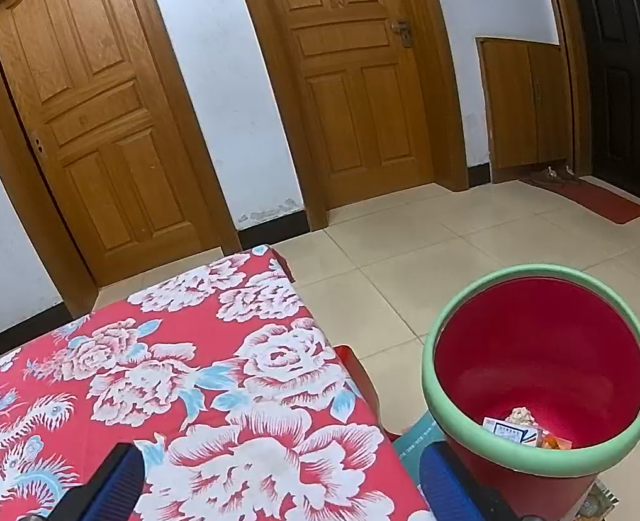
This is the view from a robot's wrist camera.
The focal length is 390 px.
closer to viewer the spot at pixel <114, 30> vs the spot at pixel <326, 200> - the spot at pixel <114, 30>
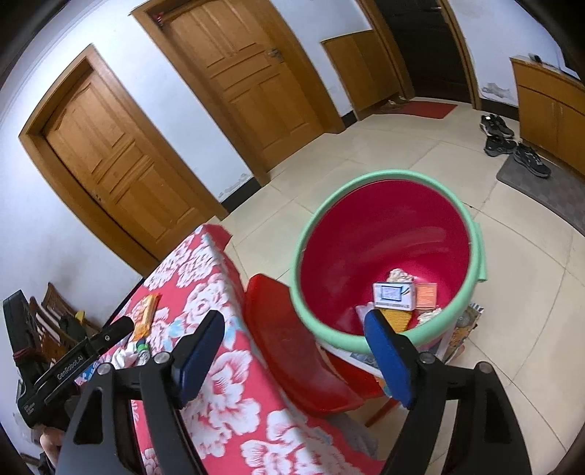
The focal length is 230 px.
closer to viewer the spot at pixel <230, 116> vs the spot at pixel <264, 308> - the spot at pixel <264, 308>
